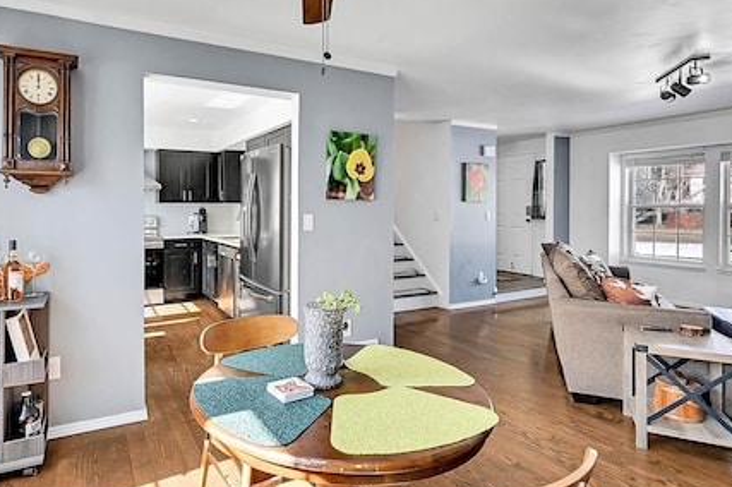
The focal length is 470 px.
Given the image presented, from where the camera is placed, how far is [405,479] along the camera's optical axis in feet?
3.76

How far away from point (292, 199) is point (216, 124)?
125 inches

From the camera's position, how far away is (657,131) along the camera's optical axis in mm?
6350

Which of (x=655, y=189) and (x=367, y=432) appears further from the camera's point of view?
(x=655, y=189)

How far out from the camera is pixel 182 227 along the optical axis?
645cm

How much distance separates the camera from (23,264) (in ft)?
7.22

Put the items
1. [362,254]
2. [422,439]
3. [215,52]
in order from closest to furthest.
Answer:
[422,439]
[215,52]
[362,254]

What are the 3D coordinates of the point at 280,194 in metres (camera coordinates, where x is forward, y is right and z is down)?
(3.66, -0.70, -0.39)

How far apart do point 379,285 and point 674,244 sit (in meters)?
4.68

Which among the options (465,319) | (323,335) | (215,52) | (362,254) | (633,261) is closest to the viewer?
(323,335)

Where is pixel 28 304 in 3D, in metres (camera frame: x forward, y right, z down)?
(2.05, -1.60, 0.29)

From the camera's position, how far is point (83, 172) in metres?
2.45

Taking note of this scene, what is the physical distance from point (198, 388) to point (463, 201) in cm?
529

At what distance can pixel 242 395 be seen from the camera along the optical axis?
1.40m

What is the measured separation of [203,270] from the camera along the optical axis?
608 cm

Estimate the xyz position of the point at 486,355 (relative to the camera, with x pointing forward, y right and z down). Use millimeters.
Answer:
(4416, 1026, 981)

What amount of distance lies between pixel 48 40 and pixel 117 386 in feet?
6.59

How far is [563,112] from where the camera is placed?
5.78 m

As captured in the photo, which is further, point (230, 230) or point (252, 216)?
point (230, 230)

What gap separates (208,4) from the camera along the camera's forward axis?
8.00 feet

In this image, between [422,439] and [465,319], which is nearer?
[422,439]

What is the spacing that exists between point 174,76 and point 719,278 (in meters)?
6.38

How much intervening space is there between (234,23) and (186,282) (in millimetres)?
4099
